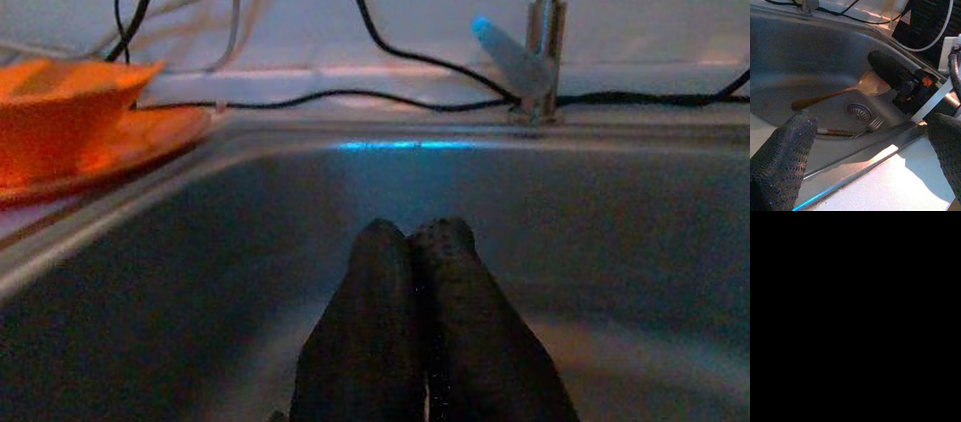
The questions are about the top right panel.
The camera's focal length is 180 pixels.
Prompt: I want to know how far the drain near (859, 112) is from the camera.
A. 1225mm
B. 579mm
Response: B. 579mm

Prompt: Could you estimate how much farther pixel (879, 14) is from the camera than the fork near (871, 125)?
A. 128mm
B. 346mm
C. 210mm
D. 571mm
Response: A. 128mm

Prompt: How much distance separates the camera from pixel (931, 44)?
A. 245mm
B. 513mm
Response: B. 513mm

Prompt: Depth to pixel (936, 81), please.
A. 241mm
B. 512mm
C. 53mm
D. 113mm
Response: A. 241mm

Prompt: How far into the scene is pixel (906, 130), counting from the camera?
A. 45mm
B. 81mm
C. 145mm
D. 261mm
Response: D. 261mm

Prompt: Report the depth value at pixel (826, 176).
A. 76mm
B. 161mm
C. 341mm
Response: B. 161mm

